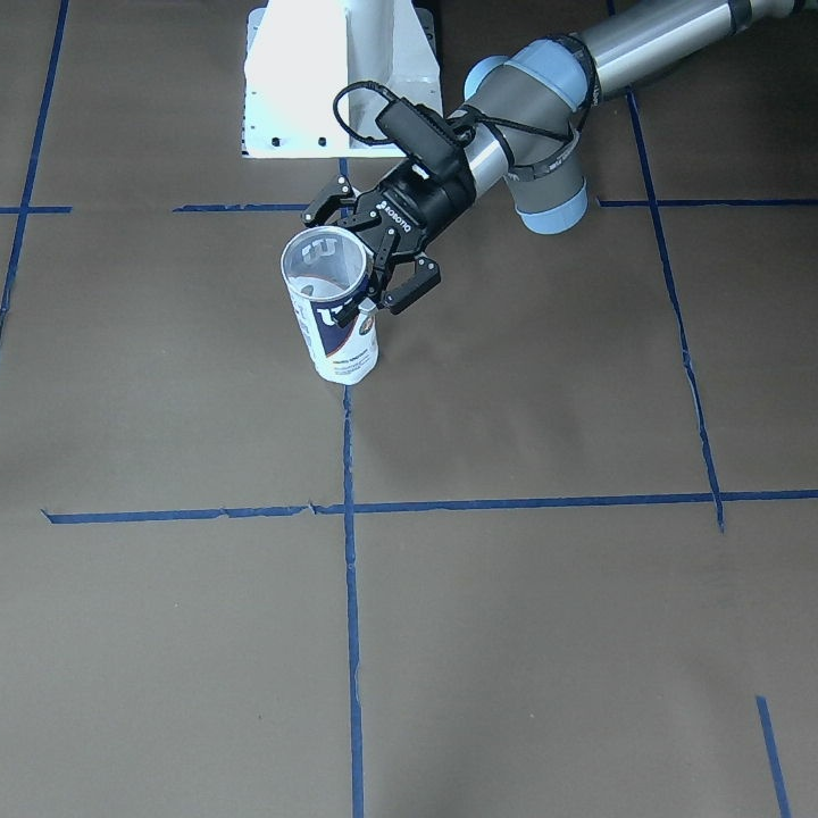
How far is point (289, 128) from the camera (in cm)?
102.6
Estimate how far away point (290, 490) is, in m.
0.842
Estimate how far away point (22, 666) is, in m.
0.756
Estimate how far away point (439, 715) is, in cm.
75.2
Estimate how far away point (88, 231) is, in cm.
96.4
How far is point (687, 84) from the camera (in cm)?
111.4
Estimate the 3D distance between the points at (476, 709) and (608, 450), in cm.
31.6
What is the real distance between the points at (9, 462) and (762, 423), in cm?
83.5
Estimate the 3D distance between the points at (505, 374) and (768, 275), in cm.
36.6
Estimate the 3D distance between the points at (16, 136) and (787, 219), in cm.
100.6
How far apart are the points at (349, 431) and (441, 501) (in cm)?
12.9
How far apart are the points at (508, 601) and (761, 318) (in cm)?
47.8
